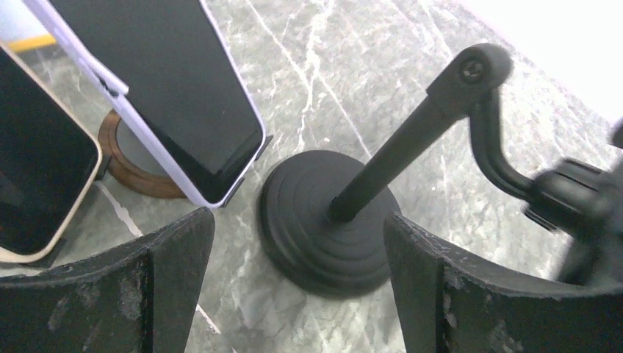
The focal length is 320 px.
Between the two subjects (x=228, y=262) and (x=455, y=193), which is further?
(x=455, y=193)

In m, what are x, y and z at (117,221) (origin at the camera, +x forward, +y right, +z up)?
(0.192, -0.118, -0.026)

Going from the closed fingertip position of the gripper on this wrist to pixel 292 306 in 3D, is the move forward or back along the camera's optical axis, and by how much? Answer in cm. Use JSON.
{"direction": "forward", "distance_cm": 5.0}

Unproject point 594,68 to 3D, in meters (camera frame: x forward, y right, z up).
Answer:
(0.505, 0.457, 0.176)

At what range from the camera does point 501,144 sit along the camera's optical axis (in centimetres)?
12.7

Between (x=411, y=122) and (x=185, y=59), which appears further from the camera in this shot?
(x=185, y=59)

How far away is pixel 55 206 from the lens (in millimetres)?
157

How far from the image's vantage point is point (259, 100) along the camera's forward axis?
0.919 feet

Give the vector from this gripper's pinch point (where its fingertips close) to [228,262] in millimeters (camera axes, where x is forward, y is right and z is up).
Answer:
(51, -46, -36)

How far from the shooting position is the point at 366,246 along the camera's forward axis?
220mm

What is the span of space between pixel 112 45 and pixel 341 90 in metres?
0.225

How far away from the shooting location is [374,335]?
0.206 meters

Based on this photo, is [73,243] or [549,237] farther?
[549,237]

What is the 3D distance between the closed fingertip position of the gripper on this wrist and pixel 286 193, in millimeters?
74

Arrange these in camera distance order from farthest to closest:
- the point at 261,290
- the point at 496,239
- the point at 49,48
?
the point at 496,239 > the point at 49,48 > the point at 261,290

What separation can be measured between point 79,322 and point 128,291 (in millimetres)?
17

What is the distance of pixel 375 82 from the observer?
34.6 cm

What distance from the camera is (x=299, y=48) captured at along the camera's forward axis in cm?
33.5

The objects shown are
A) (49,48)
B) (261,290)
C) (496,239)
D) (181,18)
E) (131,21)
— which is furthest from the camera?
(496,239)

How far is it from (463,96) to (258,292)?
0.513ft

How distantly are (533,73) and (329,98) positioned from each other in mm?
383

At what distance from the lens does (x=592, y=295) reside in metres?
0.042

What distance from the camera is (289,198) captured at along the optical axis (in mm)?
220

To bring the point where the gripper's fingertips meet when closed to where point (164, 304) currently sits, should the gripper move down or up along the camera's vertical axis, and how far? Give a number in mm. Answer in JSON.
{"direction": "down", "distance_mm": 22}

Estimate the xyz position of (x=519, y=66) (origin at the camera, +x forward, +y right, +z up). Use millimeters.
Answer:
(488, 325, 174)

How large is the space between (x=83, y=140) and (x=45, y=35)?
9.7 centimetres

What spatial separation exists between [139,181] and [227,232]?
0.211 feet
